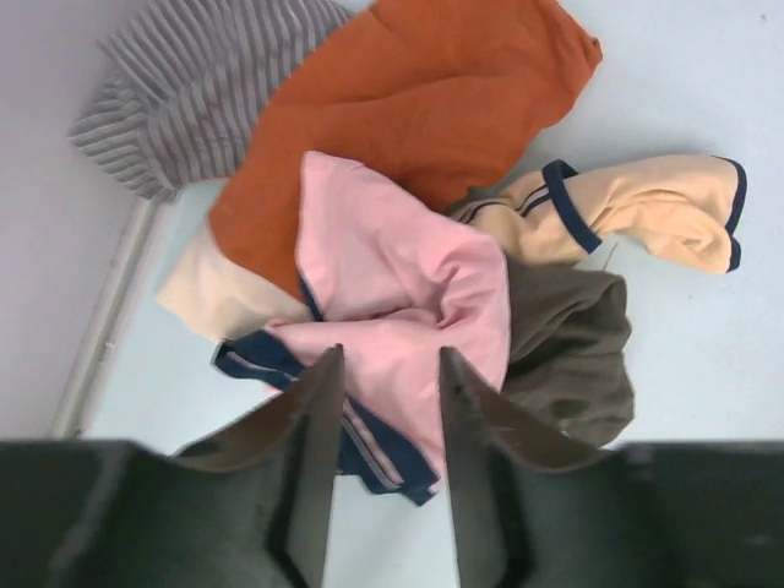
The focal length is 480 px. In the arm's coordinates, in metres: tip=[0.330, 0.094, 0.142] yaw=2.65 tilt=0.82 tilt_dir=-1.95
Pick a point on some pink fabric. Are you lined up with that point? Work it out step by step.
Pink fabric: pixel (407, 282)
Going straight down, the gripper lands at: (409, 327)
Gap right in the image ≈ -0.001 m
Gap up in the image ≈ 0.020 m
Image right, in the arm's axes = (cos(yaw), sin(yaw)) = (cos(2.65), sin(2.65)) = (-0.882, 0.472)
Image up, in the arm's axes = (-sin(yaw), cos(yaw)) = (-0.472, -0.882)
Move = gap right × image right + gap up × image up = -0.001 × (-0.882, 0.472) + 0.020 × (-0.472, -0.882) = (-0.009, -0.018) m
New position = tip + move = (0.330, 0.094) + (-0.009, -0.018) = (0.321, 0.076) m
Length of the move = √((-0.009)² + (-0.018)²) = 0.02012 m
Lined up (within 0.02 m)? 0.02012 ≥ 0.02, so no
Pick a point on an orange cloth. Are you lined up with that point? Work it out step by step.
Orange cloth: pixel (431, 92)
Going straight down, the gripper lands at: (409, 327)
Gap right in the image ≈ 0.009 m
Gap up in the image ≈ 0.112 m
Image right, in the arm's axes = (cos(yaw), sin(yaw)) = (cos(2.65), sin(2.65)) = (-0.882, 0.472)
Image up, in the arm's axes = (-sin(yaw), cos(yaw)) = (-0.472, -0.882)
Move = gap right × image right + gap up × image up = 0.009 × (-0.882, 0.472) + 0.112 × (-0.472, -0.882) = (-0.061, -0.095) m
New position = tip + move = (0.330, 0.094) + (-0.061, -0.095) = (0.269, -0.001) m
Length of the move = √((-0.061)² + (-0.095)²) = 0.113 m
Lined up (within 0.02 m)? 0.113 ≥ 0.02, so no
